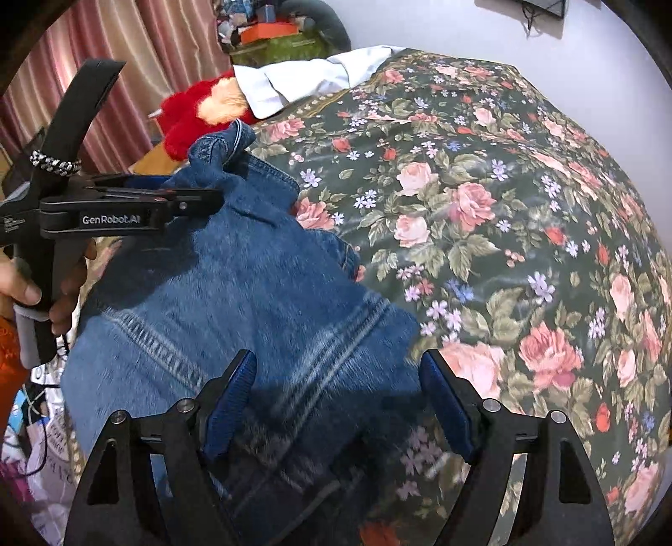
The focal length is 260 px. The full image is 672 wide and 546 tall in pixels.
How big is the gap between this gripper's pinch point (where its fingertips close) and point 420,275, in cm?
11.5

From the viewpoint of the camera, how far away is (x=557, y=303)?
155 mm

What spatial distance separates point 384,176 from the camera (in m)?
0.269

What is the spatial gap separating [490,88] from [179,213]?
0.569m

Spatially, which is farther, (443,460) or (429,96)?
(429,96)

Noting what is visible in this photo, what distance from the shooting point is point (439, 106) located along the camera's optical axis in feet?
1.143

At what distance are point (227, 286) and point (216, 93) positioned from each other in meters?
0.483

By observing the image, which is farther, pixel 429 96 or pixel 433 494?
pixel 429 96

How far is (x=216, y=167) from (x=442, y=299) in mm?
204

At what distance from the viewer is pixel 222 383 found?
0.277 feet

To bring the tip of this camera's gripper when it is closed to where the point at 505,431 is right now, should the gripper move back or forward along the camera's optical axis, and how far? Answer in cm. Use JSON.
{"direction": "back", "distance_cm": 7.2}

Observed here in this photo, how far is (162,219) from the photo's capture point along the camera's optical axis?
120mm

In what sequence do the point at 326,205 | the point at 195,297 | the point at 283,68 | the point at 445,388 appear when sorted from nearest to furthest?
the point at 445,388 → the point at 195,297 → the point at 326,205 → the point at 283,68

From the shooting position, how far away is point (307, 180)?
279mm

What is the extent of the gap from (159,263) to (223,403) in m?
0.122

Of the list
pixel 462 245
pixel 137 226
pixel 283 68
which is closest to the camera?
pixel 137 226

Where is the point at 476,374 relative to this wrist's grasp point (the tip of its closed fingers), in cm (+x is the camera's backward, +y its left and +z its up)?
(-1.5, -8.8, -2.2)

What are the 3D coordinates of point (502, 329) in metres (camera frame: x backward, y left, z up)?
(-0.165, -0.124, -0.035)

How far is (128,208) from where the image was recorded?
10.1 cm

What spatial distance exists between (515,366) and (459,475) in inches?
3.28

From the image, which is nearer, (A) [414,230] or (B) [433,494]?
(B) [433,494]

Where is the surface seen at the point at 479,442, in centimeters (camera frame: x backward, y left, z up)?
(-5.9, -4.3, -4.8)

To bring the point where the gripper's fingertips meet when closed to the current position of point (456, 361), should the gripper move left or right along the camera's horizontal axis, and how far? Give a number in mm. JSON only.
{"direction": "right", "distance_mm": 76}

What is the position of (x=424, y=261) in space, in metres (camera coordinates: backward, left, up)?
(-0.217, -0.075, 0.020)

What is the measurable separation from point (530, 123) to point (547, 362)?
47.0 centimetres

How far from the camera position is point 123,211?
0.325ft

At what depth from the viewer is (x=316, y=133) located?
0.298m
